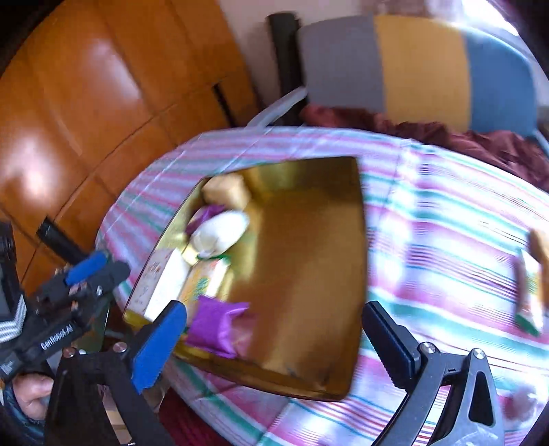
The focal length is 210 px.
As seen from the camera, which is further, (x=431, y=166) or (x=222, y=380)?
(x=431, y=166)

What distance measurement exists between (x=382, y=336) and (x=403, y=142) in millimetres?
394

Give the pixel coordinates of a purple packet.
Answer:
(216,326)

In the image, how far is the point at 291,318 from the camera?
0.20m

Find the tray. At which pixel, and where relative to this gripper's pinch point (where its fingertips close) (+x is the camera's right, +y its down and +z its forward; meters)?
(309, 240), offset (0.041, -0.026, 0.119)

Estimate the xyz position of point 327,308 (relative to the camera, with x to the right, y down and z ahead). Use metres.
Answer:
(0.052, 0.075, 0.191)

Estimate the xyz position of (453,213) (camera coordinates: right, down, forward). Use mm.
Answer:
(242, -25, 207)

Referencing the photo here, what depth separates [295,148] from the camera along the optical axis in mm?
415

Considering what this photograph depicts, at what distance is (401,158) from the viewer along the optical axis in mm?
303

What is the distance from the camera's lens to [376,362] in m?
0.14

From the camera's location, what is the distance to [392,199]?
25.6 cm

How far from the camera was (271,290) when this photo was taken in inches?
8.72

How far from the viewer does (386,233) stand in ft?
0.74

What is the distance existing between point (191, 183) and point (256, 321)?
37.3cm

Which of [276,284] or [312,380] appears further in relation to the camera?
[276,284]

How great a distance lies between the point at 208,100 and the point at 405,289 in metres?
1.09

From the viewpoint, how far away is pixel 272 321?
0.20 m

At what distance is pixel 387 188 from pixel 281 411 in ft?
1.01

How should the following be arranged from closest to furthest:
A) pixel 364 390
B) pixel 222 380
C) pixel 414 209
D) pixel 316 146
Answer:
1. pixel 364 390
2. pixel 222 380
3. pixel 414 209
4. pixel 316 146
